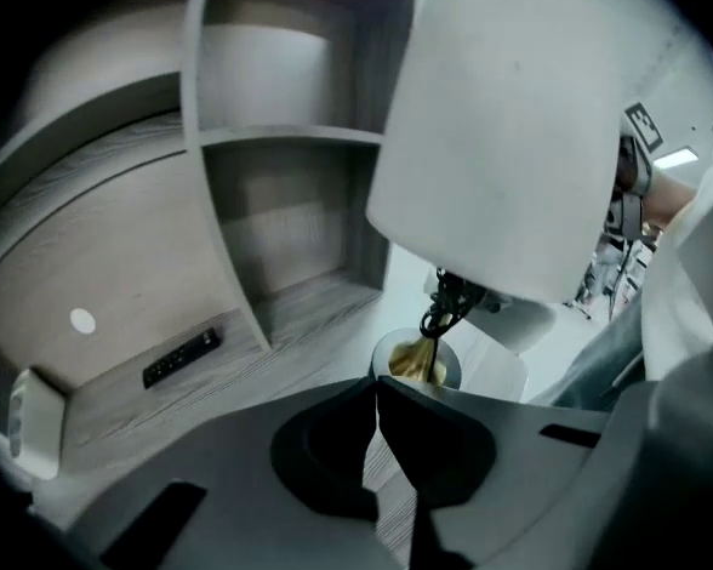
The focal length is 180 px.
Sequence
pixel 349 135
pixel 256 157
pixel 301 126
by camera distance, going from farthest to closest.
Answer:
1. pixel 256 157
2. pixel 349 135
3. pixel 301 126

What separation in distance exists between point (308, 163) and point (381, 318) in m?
0.308

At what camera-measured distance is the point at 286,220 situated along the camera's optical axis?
318mm

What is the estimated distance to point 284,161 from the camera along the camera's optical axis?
260mm

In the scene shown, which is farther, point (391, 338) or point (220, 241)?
point (391, 338)

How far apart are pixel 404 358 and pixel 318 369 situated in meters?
0.125

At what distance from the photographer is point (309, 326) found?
309 millimetres

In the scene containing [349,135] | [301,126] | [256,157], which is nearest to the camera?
[301,126]

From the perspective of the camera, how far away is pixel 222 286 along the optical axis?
11.62 inches

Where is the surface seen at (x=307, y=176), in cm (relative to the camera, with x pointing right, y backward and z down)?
(-8.9, -29.7, -19.3)

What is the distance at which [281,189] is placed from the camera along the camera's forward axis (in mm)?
284

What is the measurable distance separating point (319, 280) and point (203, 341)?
255 mm

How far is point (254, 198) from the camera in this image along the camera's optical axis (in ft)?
0.860

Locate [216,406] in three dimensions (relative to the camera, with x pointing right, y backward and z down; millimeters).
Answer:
(-194, -188, 163)

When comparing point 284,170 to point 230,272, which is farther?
point 284,170

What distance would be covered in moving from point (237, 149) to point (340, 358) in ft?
1.092

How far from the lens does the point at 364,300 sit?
36.7 centimetres

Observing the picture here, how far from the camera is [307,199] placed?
32.1 cm

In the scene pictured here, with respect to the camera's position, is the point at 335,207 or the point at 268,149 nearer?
the point at 268,149

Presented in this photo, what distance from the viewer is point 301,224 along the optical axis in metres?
0.341

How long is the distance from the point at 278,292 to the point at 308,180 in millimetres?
228

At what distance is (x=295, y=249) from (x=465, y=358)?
37.6 cm

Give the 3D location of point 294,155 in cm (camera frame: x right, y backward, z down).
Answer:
(-10.6, -26.3, -21.3)
